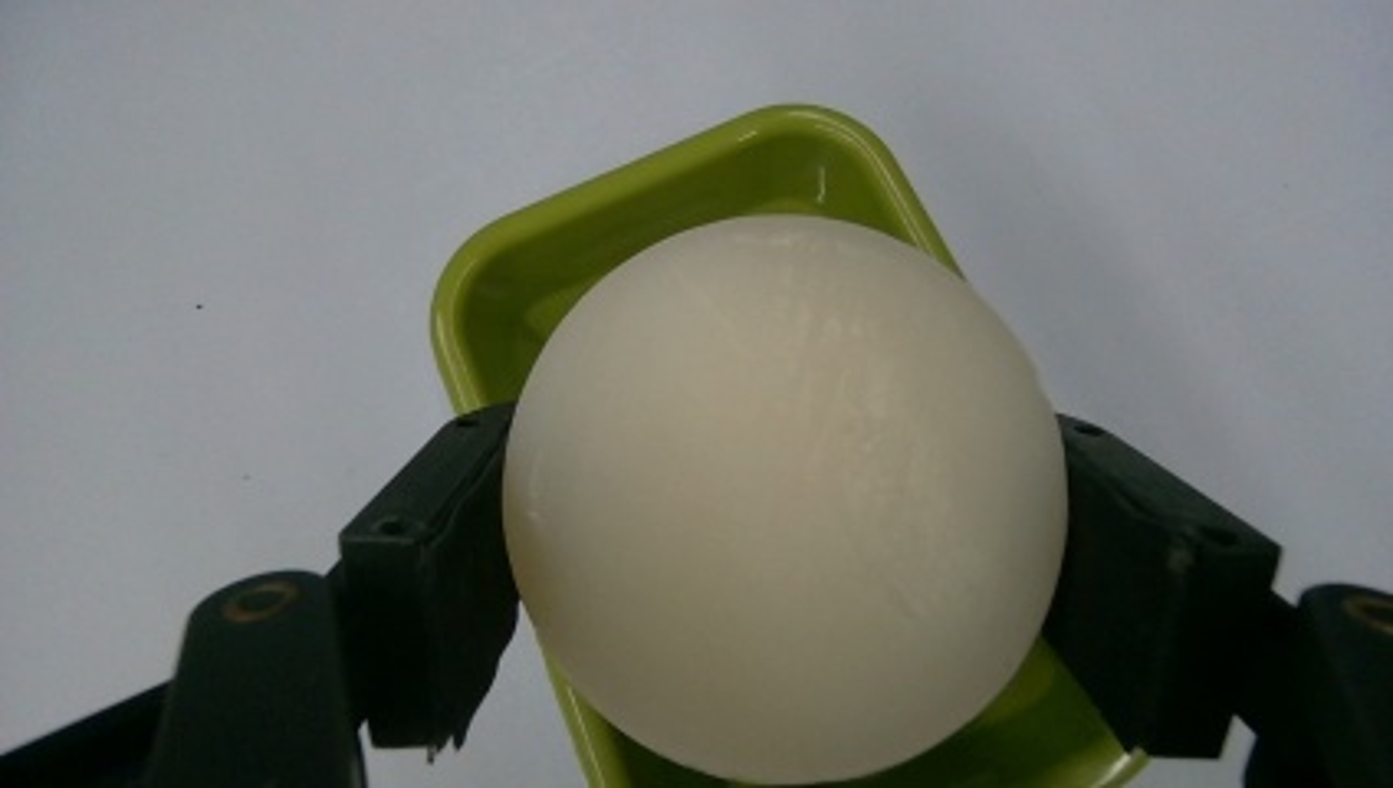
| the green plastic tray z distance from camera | 14 cm |
